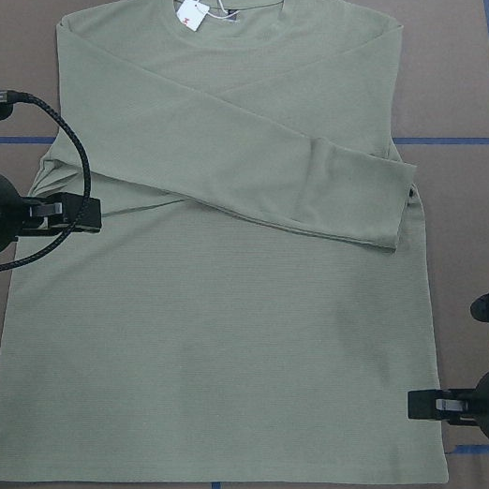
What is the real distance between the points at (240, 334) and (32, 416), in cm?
26.1
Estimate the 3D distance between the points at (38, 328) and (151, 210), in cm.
20.3
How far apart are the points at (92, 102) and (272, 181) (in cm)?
27.4
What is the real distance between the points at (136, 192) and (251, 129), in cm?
17.9
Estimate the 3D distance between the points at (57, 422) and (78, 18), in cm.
56.7
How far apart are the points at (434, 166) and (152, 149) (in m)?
0.384
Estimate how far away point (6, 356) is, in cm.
78.8
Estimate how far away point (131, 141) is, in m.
0.890
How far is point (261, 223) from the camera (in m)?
0.854
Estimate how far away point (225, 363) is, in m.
0.790
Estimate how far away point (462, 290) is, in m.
0.827
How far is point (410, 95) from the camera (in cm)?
93.0
